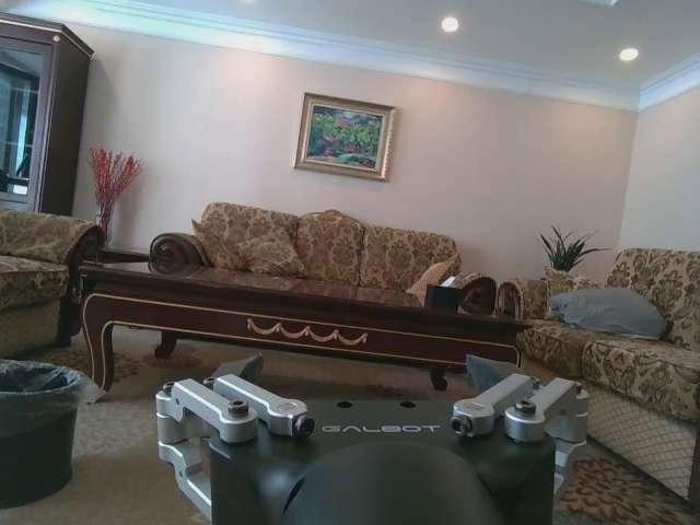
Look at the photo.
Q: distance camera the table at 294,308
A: Around 157cm
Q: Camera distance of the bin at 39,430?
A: Around 97cm
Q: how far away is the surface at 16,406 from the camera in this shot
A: Around 93cm
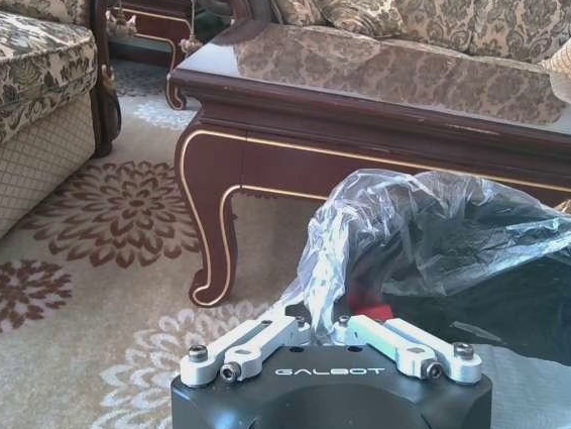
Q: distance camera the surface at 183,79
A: Around 58cm
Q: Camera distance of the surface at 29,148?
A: Around 94cm
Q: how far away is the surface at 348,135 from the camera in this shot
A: Around 66cm
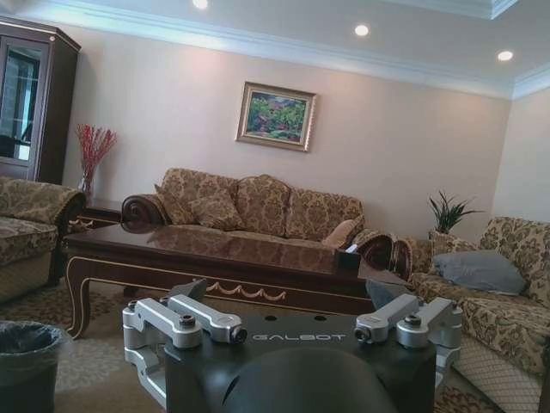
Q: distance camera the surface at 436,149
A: Around 363cm
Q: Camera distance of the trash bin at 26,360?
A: Around 98cm
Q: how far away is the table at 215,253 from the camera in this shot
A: Around 165cm
